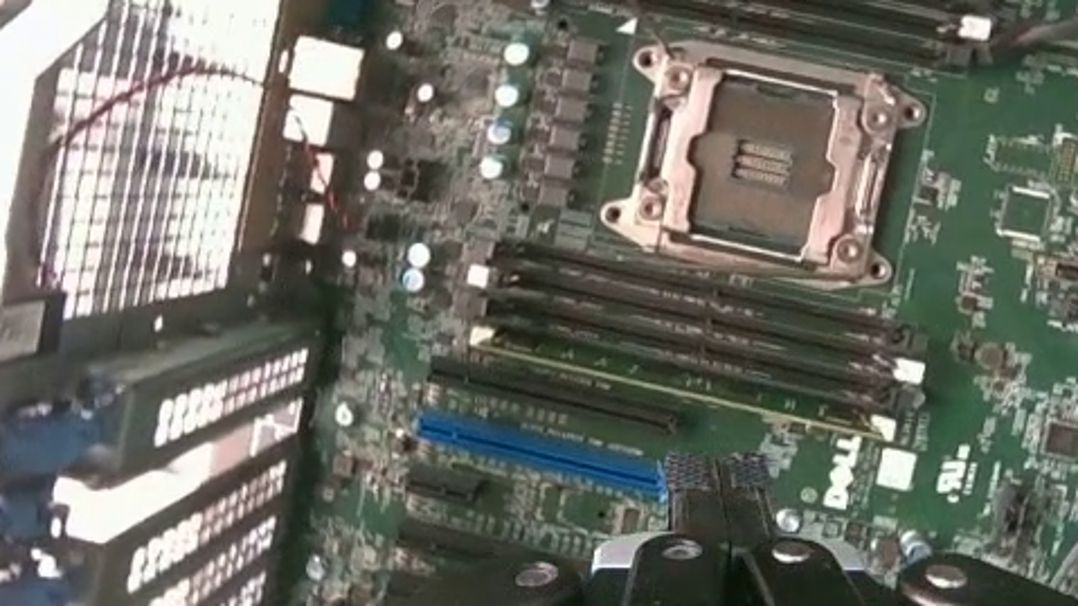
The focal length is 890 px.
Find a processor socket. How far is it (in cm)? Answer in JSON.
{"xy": [764, 147], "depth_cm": 31.0}
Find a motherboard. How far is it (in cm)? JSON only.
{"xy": [703, 185], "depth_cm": 31.1}
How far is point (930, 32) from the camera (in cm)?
30.5
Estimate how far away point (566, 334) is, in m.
0.317
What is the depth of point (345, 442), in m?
0.326
